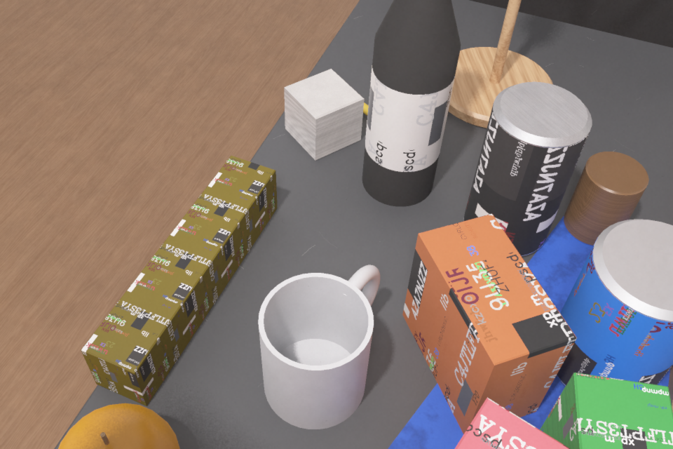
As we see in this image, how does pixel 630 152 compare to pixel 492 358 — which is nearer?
pixel 492 358

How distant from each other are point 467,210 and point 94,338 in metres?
0.287

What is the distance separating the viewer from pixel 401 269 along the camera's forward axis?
53.0cm

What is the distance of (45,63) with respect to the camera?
1.866 meters

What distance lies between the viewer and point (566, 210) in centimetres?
57.6

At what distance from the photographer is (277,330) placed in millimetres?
452

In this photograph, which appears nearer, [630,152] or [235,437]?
[235,437]

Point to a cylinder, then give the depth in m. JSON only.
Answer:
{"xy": [604, 194], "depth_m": 0.511}

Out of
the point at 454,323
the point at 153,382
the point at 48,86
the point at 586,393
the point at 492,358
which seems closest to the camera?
the point at 586,393

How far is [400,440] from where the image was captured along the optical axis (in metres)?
0.441

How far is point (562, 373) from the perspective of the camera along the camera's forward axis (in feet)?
1.518

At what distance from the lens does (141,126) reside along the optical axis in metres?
1.717

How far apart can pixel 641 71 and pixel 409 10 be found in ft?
1.189

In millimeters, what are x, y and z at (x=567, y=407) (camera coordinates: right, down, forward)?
(94, 74, 284)

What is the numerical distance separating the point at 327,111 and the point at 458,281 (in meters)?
0.220

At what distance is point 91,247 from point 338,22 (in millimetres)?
1000

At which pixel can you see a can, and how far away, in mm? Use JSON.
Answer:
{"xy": [528, 160], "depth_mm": 462}

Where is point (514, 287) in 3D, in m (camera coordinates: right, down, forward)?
(0.104, 0.037, 0.408)

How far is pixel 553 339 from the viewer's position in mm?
386
